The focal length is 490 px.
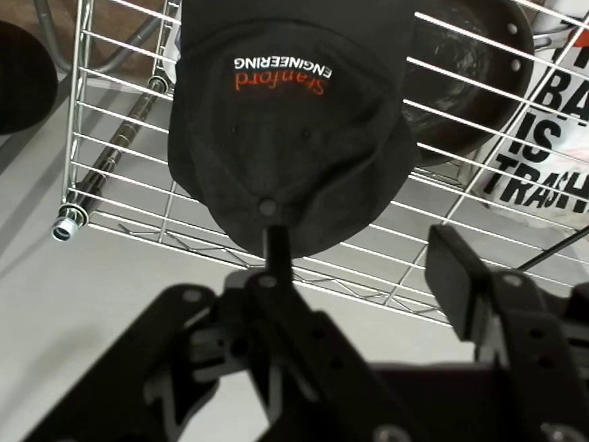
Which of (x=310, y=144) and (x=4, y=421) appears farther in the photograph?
(x=4, y=421)

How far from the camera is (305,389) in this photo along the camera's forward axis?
85mm

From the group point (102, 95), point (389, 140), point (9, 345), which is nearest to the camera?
point (389, 140)

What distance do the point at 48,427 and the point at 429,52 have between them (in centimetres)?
66.3

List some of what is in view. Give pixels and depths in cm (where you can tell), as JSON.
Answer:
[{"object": "black cap", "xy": [287, 131], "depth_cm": 35.4}, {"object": "dark frying pan", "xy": [463, 71]}, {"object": "white bag", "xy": [587, 131], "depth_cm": 66.8}, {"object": "wire shelf", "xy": [72, 214]}]

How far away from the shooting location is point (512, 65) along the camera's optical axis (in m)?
0.648

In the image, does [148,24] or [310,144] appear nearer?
[310,144]

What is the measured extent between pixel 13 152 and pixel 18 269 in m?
0.196

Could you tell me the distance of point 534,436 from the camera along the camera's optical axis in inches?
2.88

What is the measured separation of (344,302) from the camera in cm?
89.5

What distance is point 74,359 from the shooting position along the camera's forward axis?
2.292 feet

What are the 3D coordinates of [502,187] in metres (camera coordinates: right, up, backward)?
(0.292, 0.048, -0.709)

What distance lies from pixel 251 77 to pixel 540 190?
0.541 meters

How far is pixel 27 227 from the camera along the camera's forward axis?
0.881 m

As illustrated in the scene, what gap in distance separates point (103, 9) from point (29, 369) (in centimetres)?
99.6

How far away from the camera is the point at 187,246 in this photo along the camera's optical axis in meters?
0.499

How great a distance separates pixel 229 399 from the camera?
2.311 feet

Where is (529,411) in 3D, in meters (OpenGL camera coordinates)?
(0.036, -0.029, -0.078)
